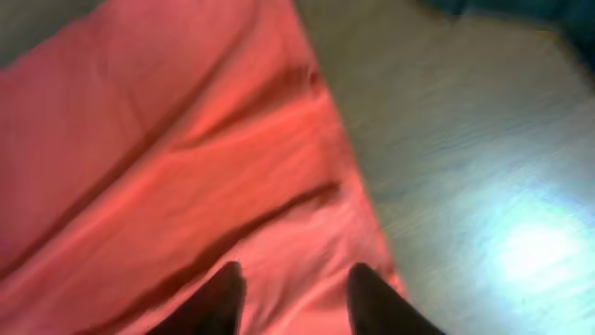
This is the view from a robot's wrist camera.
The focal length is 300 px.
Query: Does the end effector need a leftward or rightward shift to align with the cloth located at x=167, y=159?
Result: That's left.
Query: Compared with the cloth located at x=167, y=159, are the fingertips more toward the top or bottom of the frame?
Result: The fingertips are nearer the bottom of the frame than the cloth located at x=167, y=159.
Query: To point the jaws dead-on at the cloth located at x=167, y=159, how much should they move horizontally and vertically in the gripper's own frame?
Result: Move the gripper 11 cm left and 3 cm down.
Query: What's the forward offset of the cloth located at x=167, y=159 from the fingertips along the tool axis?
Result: 15 cm in the pointing direction.
